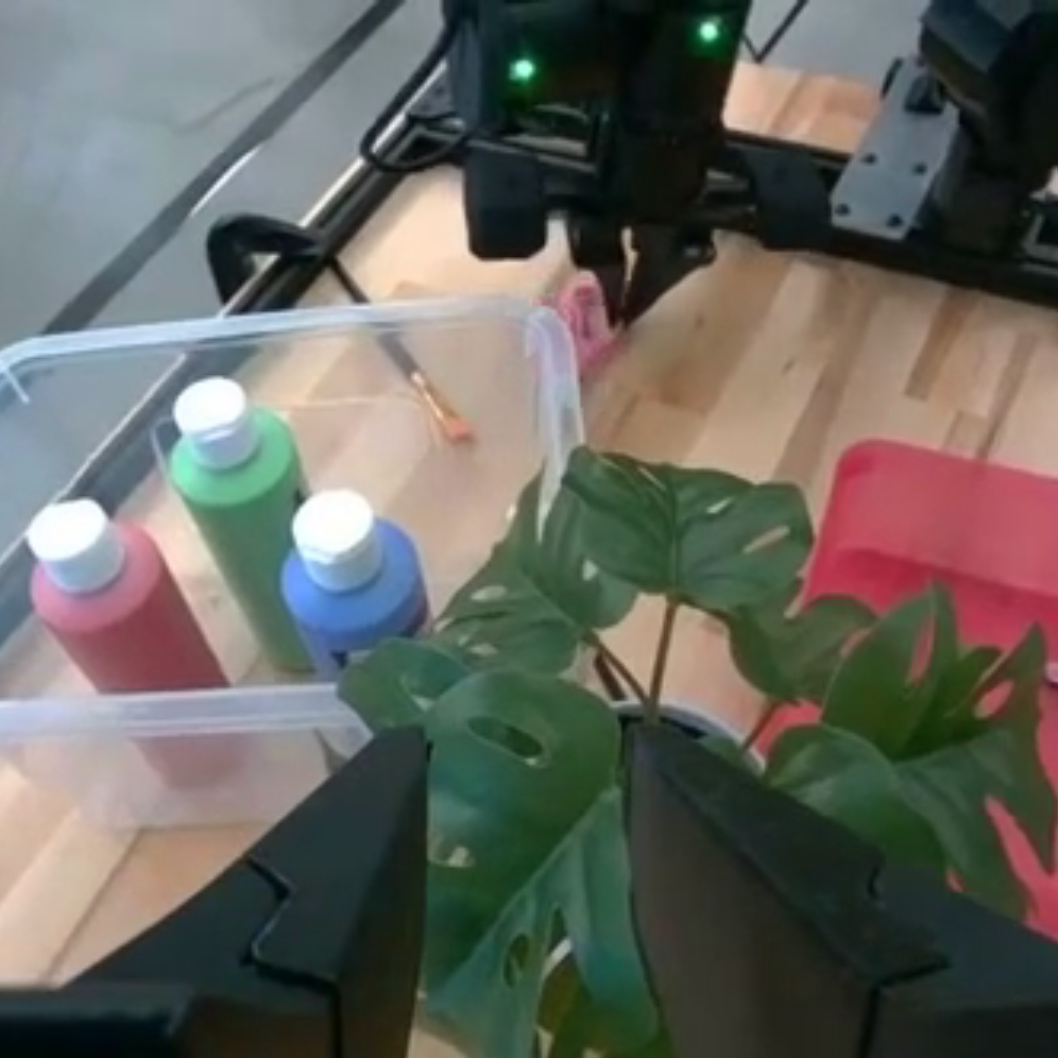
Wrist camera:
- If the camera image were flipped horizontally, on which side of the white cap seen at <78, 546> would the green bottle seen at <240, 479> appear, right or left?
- left
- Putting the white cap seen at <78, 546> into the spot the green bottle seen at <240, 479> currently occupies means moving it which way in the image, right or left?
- right
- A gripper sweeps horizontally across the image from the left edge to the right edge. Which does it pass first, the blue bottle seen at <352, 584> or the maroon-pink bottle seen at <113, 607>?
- the maroon-pink bottle
